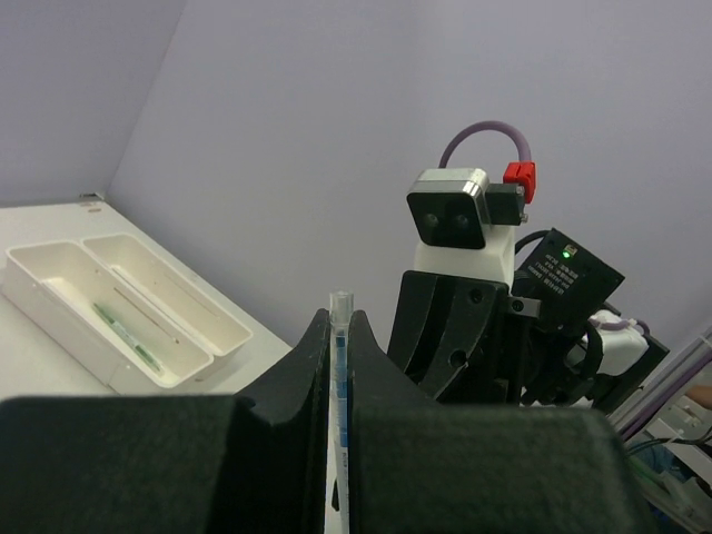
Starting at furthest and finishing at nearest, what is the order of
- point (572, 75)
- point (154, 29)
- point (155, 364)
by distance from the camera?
point (154, 29) > point (572, 75) > point (155, 364)

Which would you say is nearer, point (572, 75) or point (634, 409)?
point (572, 75)

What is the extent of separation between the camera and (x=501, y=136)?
2.221ft

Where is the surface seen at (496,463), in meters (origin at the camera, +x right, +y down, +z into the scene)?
(0.010, 0.014, 0.032)

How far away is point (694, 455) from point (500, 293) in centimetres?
69.8

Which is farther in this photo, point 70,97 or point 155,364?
point 70,97

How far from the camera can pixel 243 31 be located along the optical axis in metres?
0.758

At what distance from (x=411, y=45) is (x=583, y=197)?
1.184 feet

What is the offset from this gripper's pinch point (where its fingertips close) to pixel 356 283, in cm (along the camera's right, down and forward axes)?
(-0.3, -0.1, 64.3)

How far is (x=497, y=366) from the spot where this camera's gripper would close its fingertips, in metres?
0.118

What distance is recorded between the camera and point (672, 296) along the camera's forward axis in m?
0.654

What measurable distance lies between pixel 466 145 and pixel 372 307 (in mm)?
323

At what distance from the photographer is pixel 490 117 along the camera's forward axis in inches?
26.59

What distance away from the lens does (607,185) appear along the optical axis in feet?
2.125

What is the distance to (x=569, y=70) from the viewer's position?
632mm

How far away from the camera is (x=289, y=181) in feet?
2.588

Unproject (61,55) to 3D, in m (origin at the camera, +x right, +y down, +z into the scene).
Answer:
(-0.447, -0.319, 0.636)

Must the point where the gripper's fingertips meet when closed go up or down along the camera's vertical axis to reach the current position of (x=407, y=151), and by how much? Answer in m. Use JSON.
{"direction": "up", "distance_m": 0.221}

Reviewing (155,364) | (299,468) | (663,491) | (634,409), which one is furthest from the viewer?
(663,491)

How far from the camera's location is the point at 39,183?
739mm

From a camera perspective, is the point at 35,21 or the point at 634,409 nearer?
the point at 35,21

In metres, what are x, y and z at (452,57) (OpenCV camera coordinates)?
(0.140, -0.333, 0.673)

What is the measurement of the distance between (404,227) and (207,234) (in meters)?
0.393

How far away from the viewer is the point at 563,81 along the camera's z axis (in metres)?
0.637

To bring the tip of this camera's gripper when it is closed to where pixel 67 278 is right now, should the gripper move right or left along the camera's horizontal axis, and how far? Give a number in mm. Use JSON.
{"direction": "left", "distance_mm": 408}

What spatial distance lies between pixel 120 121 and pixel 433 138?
0.586 meters

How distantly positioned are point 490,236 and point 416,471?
0.726 feet
